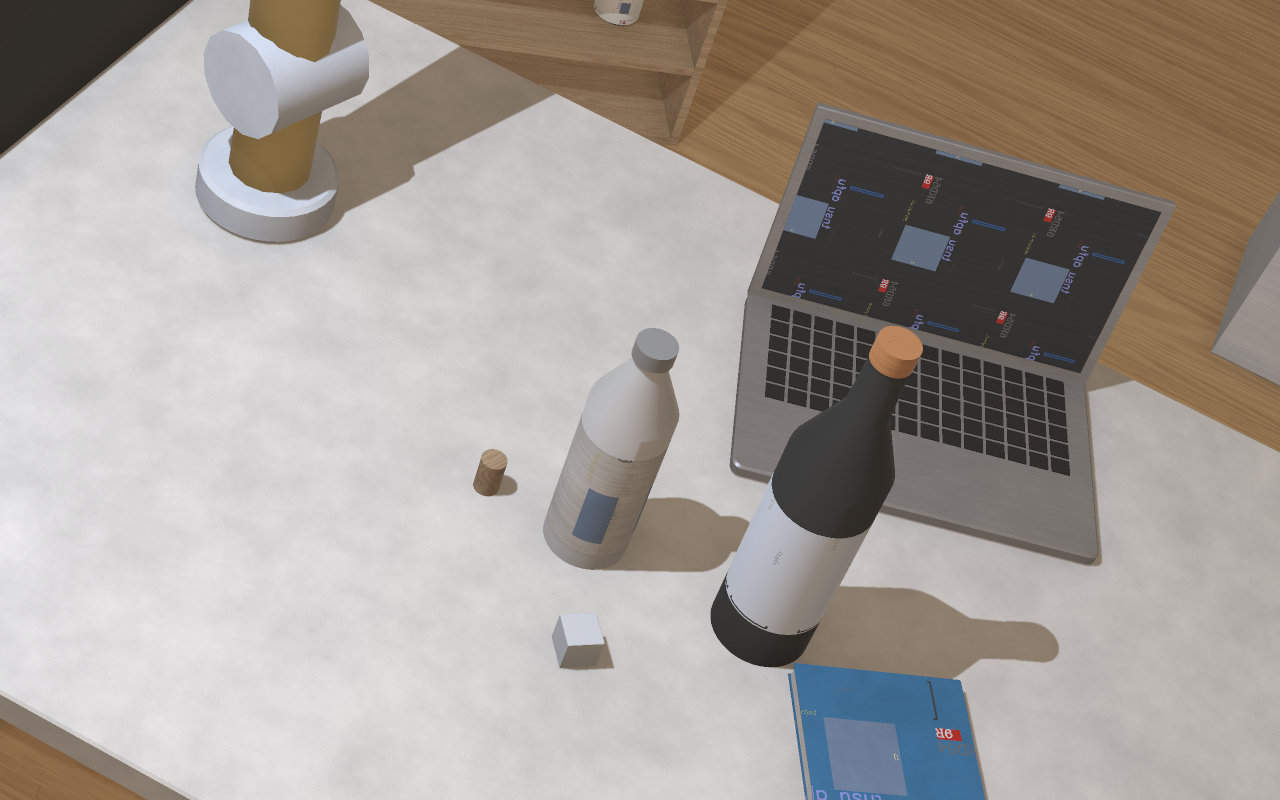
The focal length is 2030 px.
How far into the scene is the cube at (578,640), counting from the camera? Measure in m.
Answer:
approximately 1.4 m
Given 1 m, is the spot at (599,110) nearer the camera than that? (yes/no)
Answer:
no
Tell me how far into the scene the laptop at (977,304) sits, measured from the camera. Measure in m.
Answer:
approximately 1.7 m
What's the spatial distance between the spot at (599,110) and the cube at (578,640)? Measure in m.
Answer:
approximately 1.9 m
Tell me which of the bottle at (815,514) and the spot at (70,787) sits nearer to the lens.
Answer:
the bottle at (815,514)
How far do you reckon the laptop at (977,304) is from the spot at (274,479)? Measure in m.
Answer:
approximately 0.6 m
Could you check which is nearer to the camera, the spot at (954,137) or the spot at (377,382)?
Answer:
the spot at (377,382)
